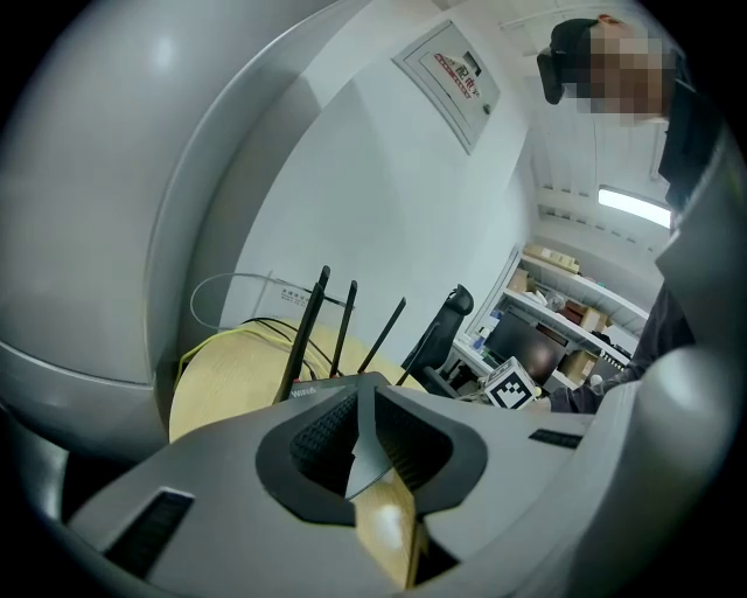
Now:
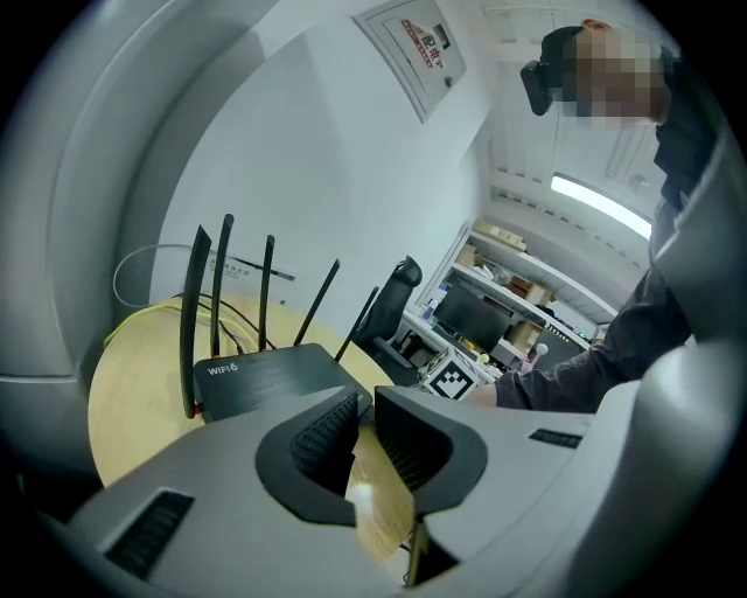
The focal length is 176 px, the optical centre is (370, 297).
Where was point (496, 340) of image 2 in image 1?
[549, 371]
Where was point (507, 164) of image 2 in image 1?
[551, 180]
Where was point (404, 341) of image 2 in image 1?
[452, 371]
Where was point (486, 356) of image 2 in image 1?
[538, 389]
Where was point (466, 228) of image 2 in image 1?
[516, 252]
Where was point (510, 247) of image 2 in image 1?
[562, 269]
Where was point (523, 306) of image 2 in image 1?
[577, 333]
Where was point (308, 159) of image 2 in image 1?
[369, 201]
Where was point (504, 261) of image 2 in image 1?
[558, 284]
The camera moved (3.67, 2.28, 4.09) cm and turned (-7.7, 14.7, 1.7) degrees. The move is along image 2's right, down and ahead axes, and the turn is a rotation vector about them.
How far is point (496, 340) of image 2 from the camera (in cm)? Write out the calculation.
In image 1: (549, 371)
Lens distortion: too large to triangulate
Depth by eye ~ 135.2 cm
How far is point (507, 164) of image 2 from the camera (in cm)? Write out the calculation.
In image 1: (551, 180)
Lens distortion: too large to triangulate
Depth by eye ~ 154.1 cm
